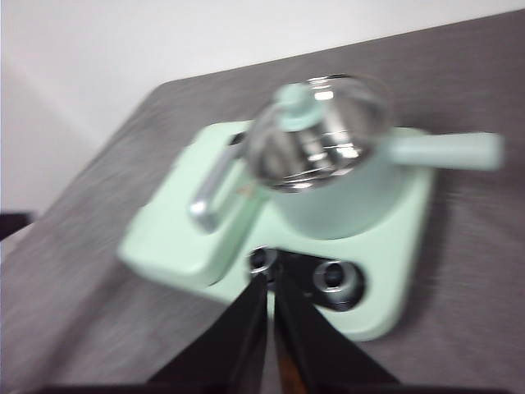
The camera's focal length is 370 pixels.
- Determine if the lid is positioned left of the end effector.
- No.
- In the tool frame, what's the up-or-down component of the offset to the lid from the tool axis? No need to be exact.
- Up 1 cm.
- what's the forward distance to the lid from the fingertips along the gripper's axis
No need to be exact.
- Approx. 25 cm.
